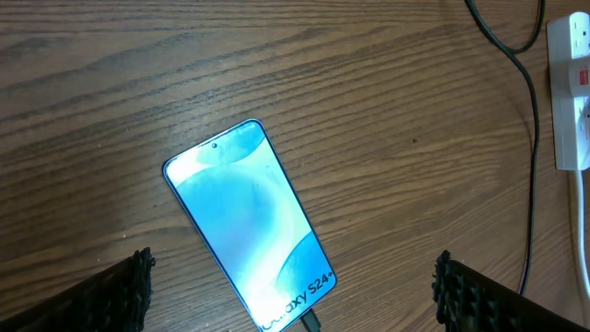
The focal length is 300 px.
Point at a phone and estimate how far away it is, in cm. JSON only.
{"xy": [226, 175], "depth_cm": 21.0}
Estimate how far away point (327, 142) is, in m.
0.25
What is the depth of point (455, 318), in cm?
8.4
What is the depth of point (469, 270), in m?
0.08
